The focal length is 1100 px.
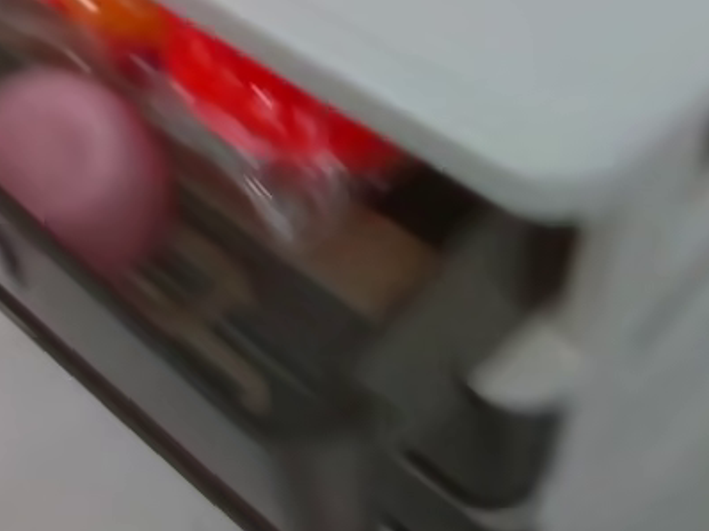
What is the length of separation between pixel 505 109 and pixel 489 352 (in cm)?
8.0

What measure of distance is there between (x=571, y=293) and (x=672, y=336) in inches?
4.53

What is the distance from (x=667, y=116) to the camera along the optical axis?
0.802ft

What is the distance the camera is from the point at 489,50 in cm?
25.1

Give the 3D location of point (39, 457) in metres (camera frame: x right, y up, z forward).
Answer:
(-0.141, -0.086, 0.499)

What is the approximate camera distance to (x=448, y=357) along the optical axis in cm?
28.2

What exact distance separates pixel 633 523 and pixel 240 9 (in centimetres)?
31.3

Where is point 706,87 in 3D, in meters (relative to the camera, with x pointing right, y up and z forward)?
(0.079, 0.040, 0.248)

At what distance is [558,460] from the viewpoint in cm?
35.0

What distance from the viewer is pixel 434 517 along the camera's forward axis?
41.4cm

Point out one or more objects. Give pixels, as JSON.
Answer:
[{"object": "peach", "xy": [68, 166]}]

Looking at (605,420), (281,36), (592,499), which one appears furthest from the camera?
(592,499)

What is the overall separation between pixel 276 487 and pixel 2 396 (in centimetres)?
30.0

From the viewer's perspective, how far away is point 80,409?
510mm

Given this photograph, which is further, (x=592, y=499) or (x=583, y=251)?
(x=592, y=499)

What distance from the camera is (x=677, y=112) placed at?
245 mm

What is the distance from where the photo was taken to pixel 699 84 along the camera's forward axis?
0.248 metres

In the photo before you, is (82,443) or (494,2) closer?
(494,2)
